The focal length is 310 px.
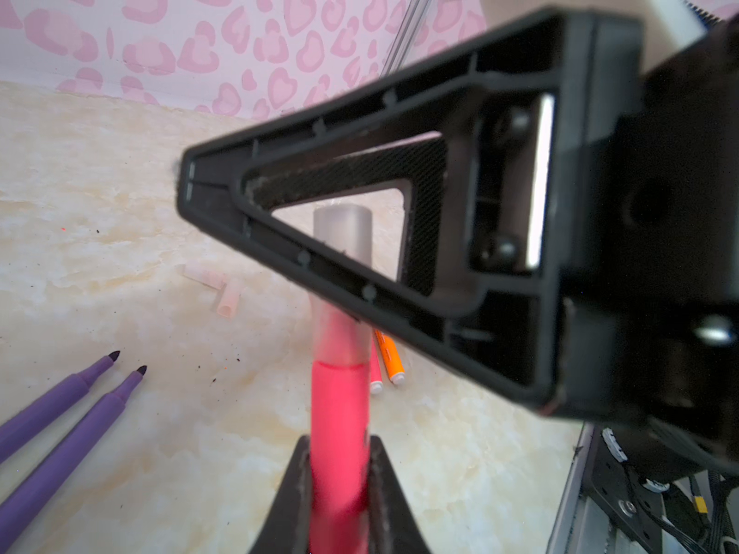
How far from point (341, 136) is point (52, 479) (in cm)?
21.5

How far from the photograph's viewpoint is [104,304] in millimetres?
221

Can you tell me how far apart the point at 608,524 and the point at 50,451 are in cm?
44.6

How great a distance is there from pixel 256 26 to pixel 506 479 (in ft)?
2.356

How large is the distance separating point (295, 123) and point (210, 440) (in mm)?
208

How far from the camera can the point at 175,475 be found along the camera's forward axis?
0.176 metres

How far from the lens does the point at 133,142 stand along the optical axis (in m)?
0.373

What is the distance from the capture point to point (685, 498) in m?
0.368

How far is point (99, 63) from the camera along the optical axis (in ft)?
1.374

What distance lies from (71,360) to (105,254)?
10.0cm

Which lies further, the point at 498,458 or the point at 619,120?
the point at 498,458

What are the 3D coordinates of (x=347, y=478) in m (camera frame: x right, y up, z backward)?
(-0.005, -0.042, -0.068)

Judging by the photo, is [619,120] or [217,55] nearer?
[619,120]

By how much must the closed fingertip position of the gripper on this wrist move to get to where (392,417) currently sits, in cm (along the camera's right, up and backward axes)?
(2.9, -6.7, -18.8)

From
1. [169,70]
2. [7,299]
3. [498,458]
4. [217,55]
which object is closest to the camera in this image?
[7,299]

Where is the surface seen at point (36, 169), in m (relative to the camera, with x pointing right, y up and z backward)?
(-0.332, 0.101, -0.275)

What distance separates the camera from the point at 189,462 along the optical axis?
0.604ft

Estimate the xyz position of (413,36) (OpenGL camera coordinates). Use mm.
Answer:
(102, 545, -767)

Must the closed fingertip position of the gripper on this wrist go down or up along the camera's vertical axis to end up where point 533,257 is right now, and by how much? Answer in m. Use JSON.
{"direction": "up", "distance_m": 0.054}

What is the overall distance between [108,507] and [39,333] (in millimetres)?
120

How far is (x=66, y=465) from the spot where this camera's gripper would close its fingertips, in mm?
165

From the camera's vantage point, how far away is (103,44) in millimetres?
409

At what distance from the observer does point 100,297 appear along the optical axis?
224mm

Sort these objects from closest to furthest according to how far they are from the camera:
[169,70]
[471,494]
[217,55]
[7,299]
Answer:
1. [7,299]
2. [471,494]
3. [169,70]
4. [217,55]

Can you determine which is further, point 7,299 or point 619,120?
point 7,299

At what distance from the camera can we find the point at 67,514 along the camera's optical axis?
14.3 cm

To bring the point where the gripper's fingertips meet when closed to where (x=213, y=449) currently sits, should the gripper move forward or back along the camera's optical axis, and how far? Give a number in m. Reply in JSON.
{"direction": "forward", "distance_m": 0.102}
